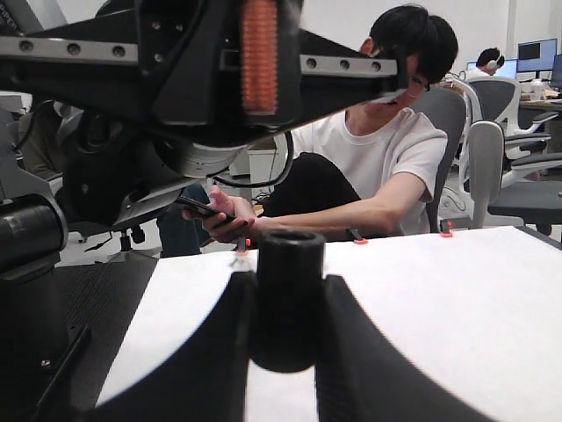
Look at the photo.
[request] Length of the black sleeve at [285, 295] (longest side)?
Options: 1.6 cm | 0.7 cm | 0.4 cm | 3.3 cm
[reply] 3.3 cm
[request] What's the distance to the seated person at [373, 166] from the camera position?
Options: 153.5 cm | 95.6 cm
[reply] 95.6 cm
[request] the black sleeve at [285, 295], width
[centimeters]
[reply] 1.5 cm
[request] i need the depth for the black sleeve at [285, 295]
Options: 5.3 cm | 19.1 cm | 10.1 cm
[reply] 10.1 cm
